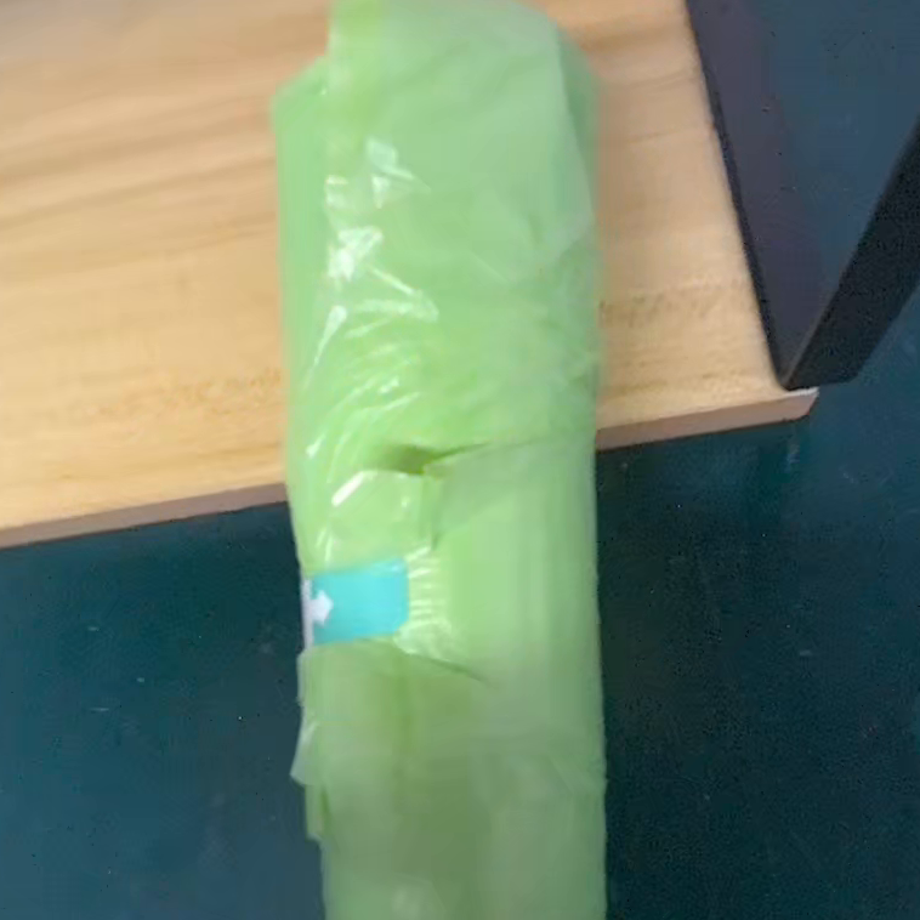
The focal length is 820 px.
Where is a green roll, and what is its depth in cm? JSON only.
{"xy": [436, 126], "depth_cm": 12.9}
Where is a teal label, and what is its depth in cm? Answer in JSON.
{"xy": [356, 602], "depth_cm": 11.8}
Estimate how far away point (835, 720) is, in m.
0.153
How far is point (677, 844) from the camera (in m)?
0.152
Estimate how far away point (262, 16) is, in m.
0.210
